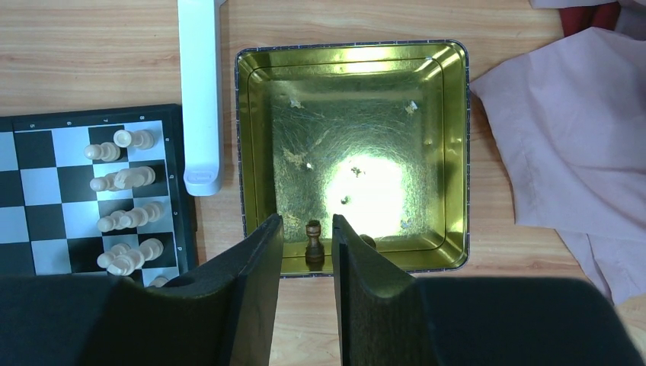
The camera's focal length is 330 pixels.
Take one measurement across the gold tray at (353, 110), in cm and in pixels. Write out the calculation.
Actual size ≈ 17.1 cm
Opposite edges: (239, 163), (468, 153)
Size in pixels = √((468 − 239)² + (163 − 153)²) = 229 px
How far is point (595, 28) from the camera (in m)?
0.258
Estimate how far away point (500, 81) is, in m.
0.269
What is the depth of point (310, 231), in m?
0.280
